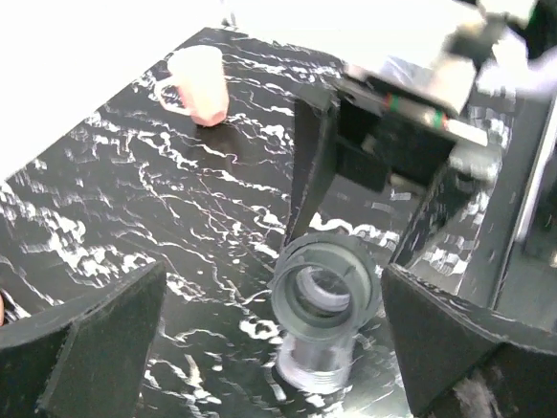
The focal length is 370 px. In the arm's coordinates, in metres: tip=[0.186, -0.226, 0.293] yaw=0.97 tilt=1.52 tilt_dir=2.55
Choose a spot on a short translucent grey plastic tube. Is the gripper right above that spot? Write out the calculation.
Short translucent grey plastic tube: pixel (325, 283)
Going straight down, the gripper lands at: (296, 412)
Offset right in the image ≈ 0.026 m
Offset up in the image ≈ 0.041 m
Image right, in the arm's axes = (cos(yaw), sin(yaw)) = (cos(0.97), sin(0.97)) = (0.565, 0.825)
Image up, in the arm's axes = (-sin(yaw), cos(yaw)) = (-0.825, 0.565)
Move = offset right × image right + offset up × image up = 0.026 × (0.565, 0.825) + 0.041 × (-0.825, 0.565) = (-0.019, 0.045) m
Goal = tip + move = (0.186, -0.226) + (-0.019, 0.045) = (0.167, -0.181) m
Distance to move = √((-0.019)² + 0.045²) = 0.049 m
Lined up (within 0.02 m)? 0.049 ≥ 0.02, so no
